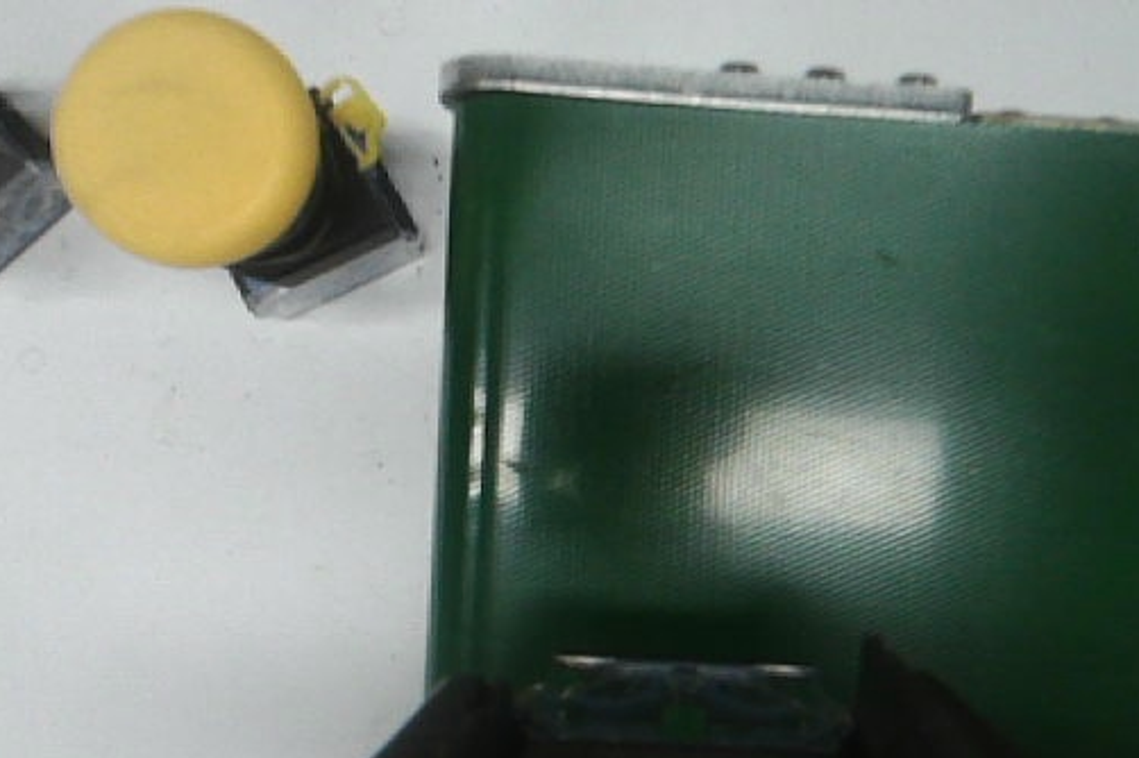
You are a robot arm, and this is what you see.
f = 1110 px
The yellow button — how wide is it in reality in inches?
1.5 in
